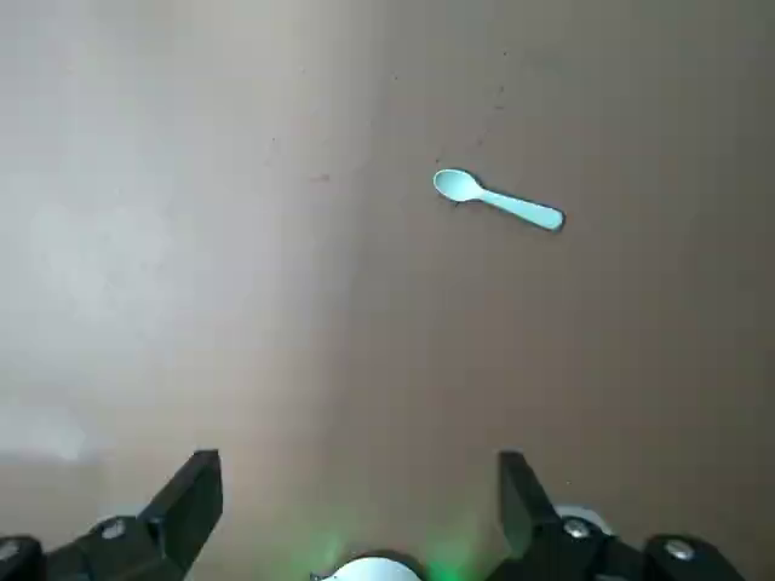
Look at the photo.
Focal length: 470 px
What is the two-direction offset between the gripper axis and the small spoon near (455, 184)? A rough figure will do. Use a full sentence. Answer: The in-plane displacement from the gripper axis to the small spoon near (455, 184) amounts to 8 centimeters to the right and 13 centimeters up.
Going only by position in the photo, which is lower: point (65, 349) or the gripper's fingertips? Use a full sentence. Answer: In the photo, the gripper's fingertips appear lower than point (65, 349).
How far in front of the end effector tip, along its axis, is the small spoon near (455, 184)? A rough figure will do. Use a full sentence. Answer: The approach-axis offset between the TCP and the small spoon near (455, 184) is 40 centimeters.
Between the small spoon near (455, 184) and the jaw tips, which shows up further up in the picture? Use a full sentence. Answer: The small spoon near (455, 184) is further up in the picture.
